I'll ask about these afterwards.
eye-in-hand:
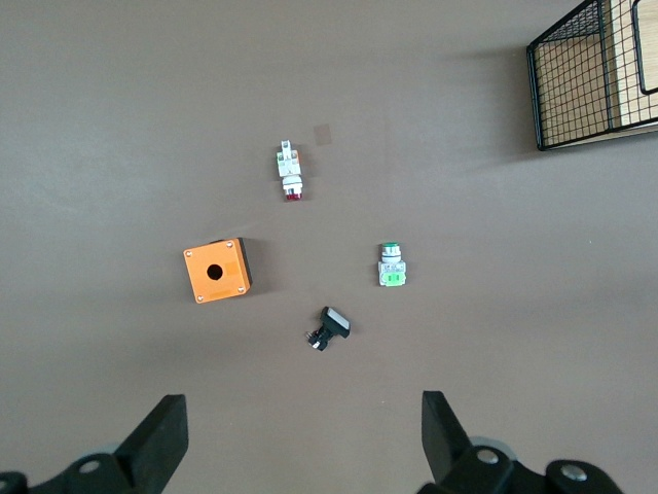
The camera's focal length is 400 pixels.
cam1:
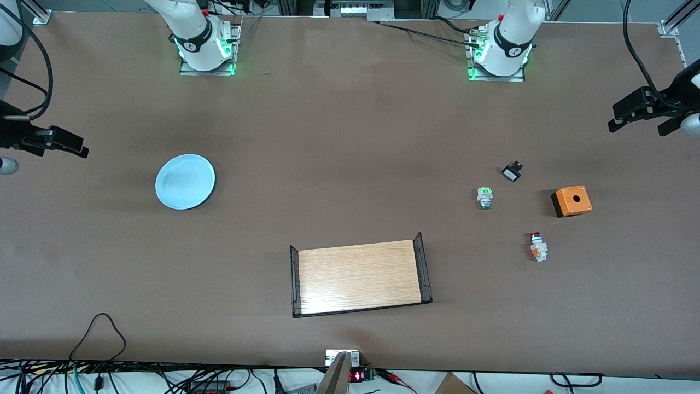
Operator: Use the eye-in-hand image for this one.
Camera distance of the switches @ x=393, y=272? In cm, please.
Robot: 59.6 cm
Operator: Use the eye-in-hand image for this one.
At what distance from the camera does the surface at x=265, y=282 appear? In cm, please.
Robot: 61.5 cm
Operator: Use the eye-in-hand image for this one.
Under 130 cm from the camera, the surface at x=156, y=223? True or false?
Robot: true
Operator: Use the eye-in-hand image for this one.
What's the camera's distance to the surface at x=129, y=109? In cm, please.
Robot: 57.8 cm
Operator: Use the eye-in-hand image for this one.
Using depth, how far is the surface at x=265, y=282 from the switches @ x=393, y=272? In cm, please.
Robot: 19.5 cm
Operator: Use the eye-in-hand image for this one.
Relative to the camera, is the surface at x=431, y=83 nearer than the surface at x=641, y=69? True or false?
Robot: false
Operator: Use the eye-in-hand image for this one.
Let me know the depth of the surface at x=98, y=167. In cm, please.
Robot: 58.5 cm
